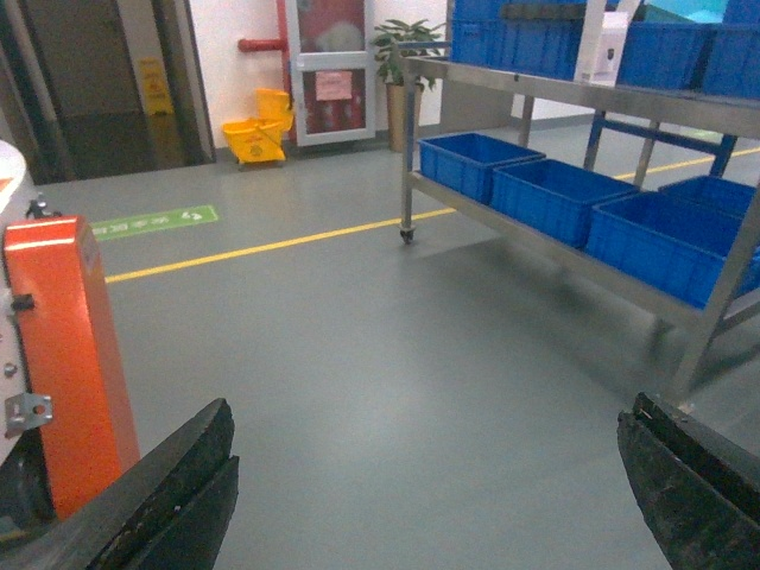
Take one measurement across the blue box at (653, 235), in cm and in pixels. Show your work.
Real size: about 40.0 cm
Edge pixels: (593, 210), (722, 265)
Size in the image = sqrt((722 - 593)^2 + (265 - 210)^2) = 140 px
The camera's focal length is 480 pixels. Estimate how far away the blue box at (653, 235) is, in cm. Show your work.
Distance = focal length * real size / size in the image = 480 * 40.0 / 140 = 137.1 cm
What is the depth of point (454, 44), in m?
2.041
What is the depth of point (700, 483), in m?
0.078
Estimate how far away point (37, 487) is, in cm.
63.5
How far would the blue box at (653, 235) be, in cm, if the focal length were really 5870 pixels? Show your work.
Distance = focal length * real size / size in the image = 5870 * 40.0 / 140 = 1677.1 cm
